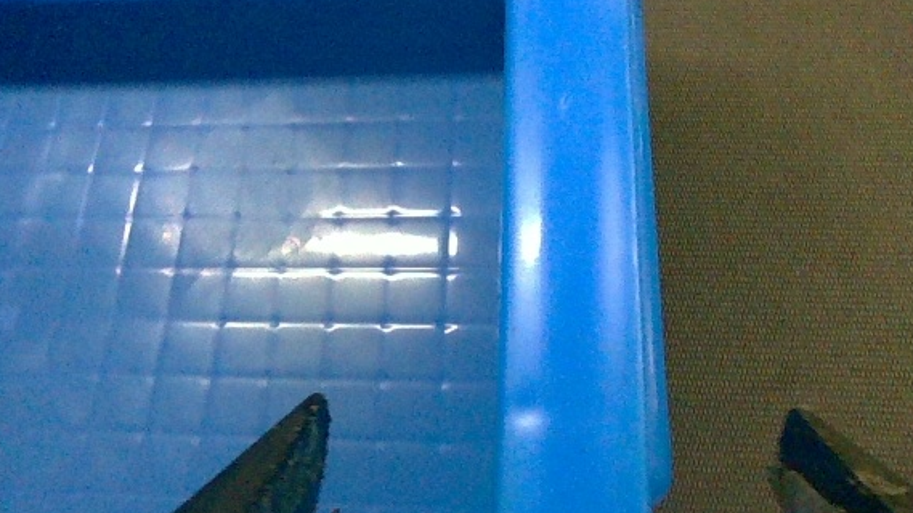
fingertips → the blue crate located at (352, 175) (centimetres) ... 18
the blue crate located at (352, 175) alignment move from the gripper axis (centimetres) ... left by 6; down by 3
